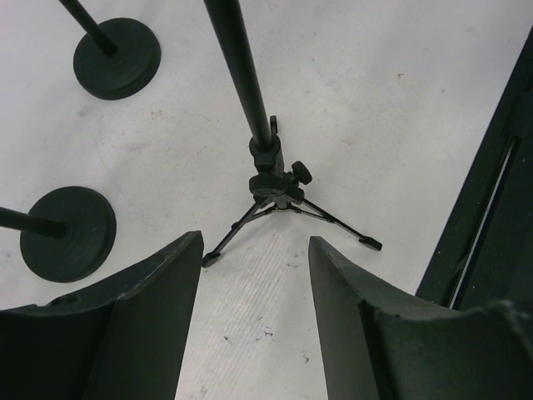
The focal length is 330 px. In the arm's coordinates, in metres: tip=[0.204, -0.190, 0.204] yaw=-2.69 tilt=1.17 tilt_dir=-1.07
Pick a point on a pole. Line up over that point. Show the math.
Pole: at (225, 12)
Spot straight below the gripper: (285, 272)
Offset right in the image ≈ 0.001 m
Offset up in the image ≈ 0.059 m
Image right, in the arm's axes = (cos(yaw), sin(yaw)) = (cos(-2.69), sin(-2.69)) = (-0.900, -0.436)
Image up, in the arm's axes = (-sin(yaw), cos(yaw)) = (0.436, -0.900)
Move = offset right × image right + offset up × image up = 0.001 × (-0.900, -0.436) + 0.059 × (0.436, -0.900) = (0.025, -0.054) m
New position = tip + move = (0.204, -0.190) + (0.025, -0.054) = (0.229, -0.244) m
Distance to move = √(0.025² + (-0.054)²) = 0.060 m
Lined up to begin with (within 0.02 m)? 0.060 ≥ 0.02, so no
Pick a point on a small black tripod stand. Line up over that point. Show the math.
Small black tripod stand: at (275, 185)
Spot straight below the gripper: (285, 272)
Offset right in the image ≈ 0.005 m (measured in the arm's xy plane; from this camera angle, the point appears left of the landing spot)
Offset up in the image ≈ 0.041 m
Image right, in the arm's axes = (cos(yaw), sin(yaw)) = (cos(-2.69), sin(-2.69)) = (-0.900, -0.436)
Image up, in the arm's axes = (-sin(yaw), cos(yaw)) = (0.436, -0.900)
Move = offset right × image right + offset up × image up = 0.005 × (-0.900, -0.436) + 0.041 × (0.436, -0.900) = (0.013, -0.039) m
New position = tip + move = (0.204, -0.190) + (0.013, -0.039) = (0.217, -0.229) m
Distance to move = √(0.013² + (-0.039)²) = 0.041 m
Lined up to begin with (within 0.02 m)? 0.041 ≥ 0.02, so no
